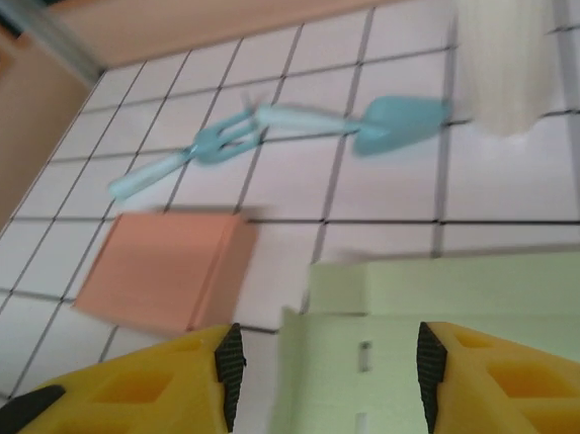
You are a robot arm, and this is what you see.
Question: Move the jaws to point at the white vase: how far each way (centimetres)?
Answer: 11.0 centimetres right, then 4.8 centimetres up.

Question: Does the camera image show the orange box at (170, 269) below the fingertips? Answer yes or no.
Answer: No.

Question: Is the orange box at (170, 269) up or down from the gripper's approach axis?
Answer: Down.

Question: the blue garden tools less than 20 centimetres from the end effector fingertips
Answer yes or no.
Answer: No.

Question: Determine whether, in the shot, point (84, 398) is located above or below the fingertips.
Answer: Below.

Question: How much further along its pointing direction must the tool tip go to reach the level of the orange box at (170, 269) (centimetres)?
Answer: Approximately 20.9 centimetres.

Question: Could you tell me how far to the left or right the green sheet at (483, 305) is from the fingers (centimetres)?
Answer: 10.8 centimetres right.

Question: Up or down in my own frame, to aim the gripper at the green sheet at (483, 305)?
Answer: Down.

